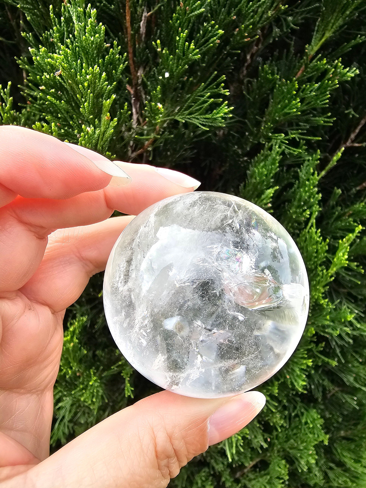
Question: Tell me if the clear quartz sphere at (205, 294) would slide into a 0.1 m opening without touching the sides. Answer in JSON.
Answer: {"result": true}

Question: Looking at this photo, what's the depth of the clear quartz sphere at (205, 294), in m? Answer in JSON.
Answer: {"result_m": 0.13}

